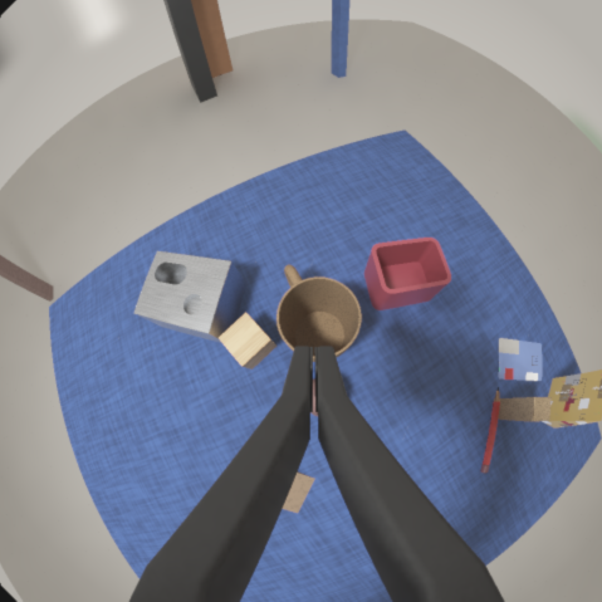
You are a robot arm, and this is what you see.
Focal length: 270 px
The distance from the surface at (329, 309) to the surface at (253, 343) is 93 millimeters.
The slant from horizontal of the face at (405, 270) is 1°.
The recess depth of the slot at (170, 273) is 35 millimeters.
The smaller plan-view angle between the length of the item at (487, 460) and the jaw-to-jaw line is 78°.
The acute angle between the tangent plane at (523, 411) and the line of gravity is 0°.
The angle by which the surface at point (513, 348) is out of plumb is 90°.
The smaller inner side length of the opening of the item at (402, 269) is 48 millimeters.
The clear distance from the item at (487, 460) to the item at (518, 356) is 12 millimeters.
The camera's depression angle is 71°.
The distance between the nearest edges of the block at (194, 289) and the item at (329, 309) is 54 millimeters.
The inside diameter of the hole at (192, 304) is 22 millimeters.
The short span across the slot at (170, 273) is 24 millimeters.
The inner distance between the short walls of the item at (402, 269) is 72 millimeters.
